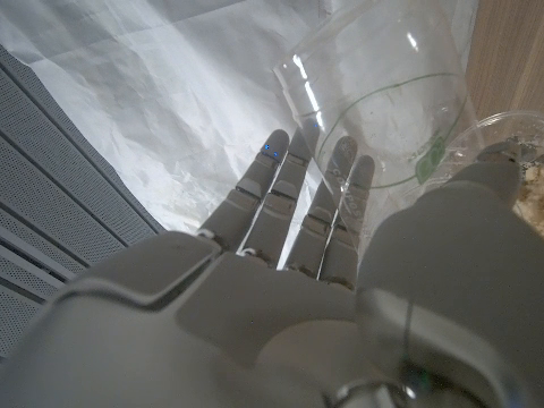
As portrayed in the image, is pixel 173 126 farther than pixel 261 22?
Yes

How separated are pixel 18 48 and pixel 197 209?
0.440 metres

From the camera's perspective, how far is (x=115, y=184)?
1.427 meters

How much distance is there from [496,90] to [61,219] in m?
1.673

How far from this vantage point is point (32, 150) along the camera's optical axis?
1.232 metres

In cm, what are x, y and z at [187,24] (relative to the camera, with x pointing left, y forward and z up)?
(13.7, 46.7, 28.1)

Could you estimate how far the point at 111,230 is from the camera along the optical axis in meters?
1.548

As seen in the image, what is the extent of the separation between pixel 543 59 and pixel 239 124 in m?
0.514

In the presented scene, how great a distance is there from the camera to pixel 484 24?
37.8cm

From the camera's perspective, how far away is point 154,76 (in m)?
0.577

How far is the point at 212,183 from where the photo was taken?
724mm

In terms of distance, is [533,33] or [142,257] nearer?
[142,257]

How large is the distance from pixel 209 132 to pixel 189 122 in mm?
44

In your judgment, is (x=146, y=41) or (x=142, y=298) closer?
(x=142, y=298)

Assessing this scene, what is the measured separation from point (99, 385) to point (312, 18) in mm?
527

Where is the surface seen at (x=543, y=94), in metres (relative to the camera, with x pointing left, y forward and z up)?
(-0.343, 0.271, 0.129)

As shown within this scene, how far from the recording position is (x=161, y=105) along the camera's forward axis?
0.612 metres

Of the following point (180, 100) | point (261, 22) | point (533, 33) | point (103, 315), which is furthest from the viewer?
point (180, 100)

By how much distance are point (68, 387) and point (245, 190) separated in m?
0.077

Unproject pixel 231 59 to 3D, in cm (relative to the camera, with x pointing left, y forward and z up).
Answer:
(6.8, 48.7, 24.3)

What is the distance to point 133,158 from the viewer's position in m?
0.683

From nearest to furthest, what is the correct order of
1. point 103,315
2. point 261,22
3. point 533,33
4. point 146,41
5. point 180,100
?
point 103,315 < point 533,33 < point 261,22 < point 146,41 < point 180,100

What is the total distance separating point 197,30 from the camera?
46.9 cm
